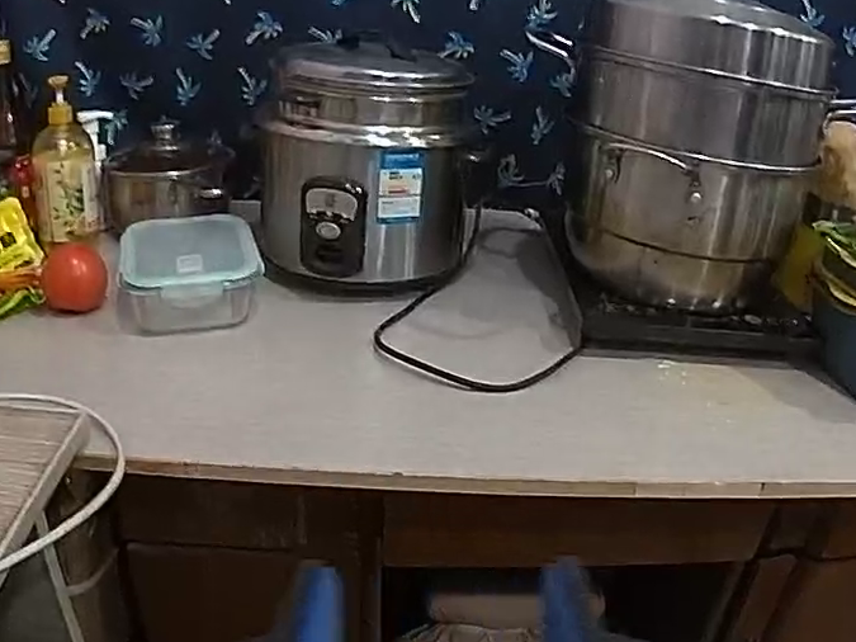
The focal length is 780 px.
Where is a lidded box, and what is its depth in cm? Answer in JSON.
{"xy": [189, 273], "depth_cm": 75.4}
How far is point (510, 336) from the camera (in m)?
0.815
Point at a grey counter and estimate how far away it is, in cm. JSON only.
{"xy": [563, 416], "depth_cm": 69.1}
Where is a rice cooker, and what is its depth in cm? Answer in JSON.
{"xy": [367, 175], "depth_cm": 79.2}
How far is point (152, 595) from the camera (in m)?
0.821
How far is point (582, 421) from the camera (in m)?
0.684
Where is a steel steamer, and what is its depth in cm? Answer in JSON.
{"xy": [703, 150], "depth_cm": 70.5}
